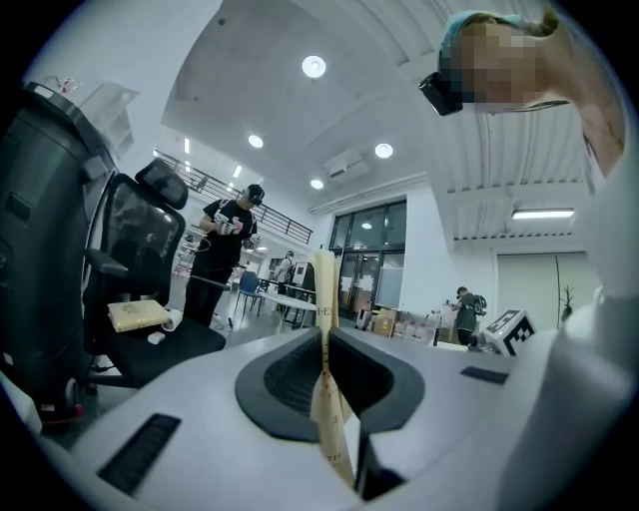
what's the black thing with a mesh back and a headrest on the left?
an office chair
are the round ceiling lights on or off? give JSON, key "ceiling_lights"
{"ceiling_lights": "on"}
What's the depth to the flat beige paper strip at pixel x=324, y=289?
0.1 m
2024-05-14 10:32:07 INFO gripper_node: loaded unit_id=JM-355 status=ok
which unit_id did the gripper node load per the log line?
The gripper node loaded unit_id JM-355.
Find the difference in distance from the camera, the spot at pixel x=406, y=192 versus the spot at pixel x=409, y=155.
0.6 m
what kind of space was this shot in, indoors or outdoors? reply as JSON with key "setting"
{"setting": "indoors"}
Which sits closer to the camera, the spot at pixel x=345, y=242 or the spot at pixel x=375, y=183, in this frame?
the spot at pixel x=375, y=183
